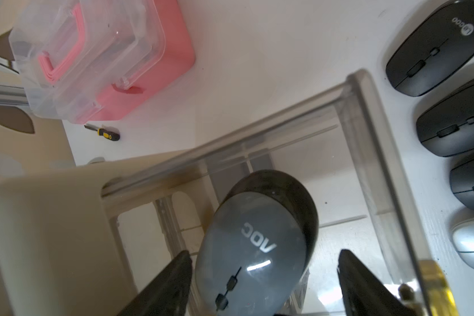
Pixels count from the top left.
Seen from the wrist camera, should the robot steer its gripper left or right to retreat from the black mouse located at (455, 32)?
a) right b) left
b
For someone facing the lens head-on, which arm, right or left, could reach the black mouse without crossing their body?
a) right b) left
b
